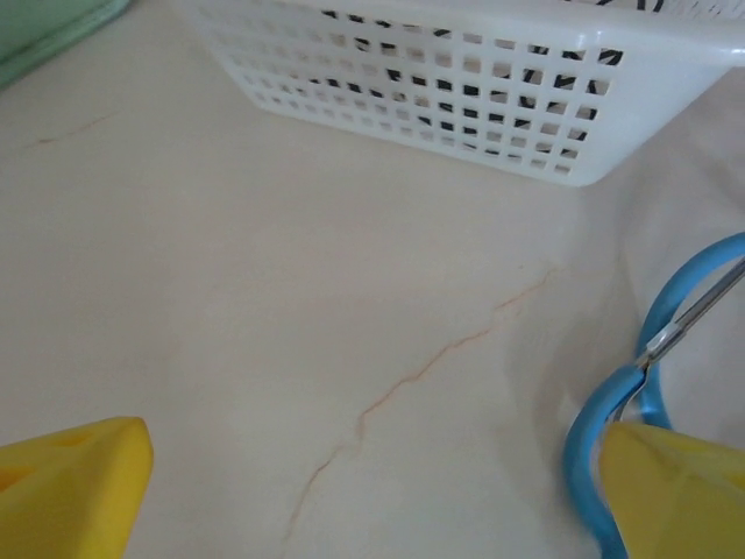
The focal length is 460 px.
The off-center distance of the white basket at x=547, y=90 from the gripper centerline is 5.6 centimeters right.
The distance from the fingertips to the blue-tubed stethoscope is 11.6 centimeters.
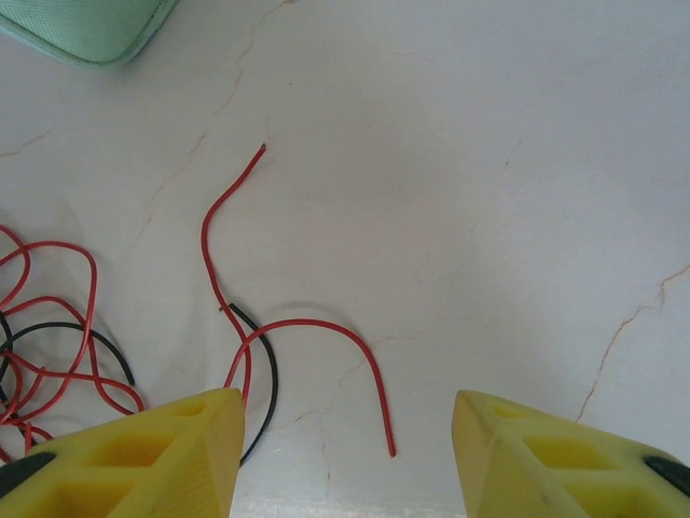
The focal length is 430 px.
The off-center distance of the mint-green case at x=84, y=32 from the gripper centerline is 15.0 centimeters left.
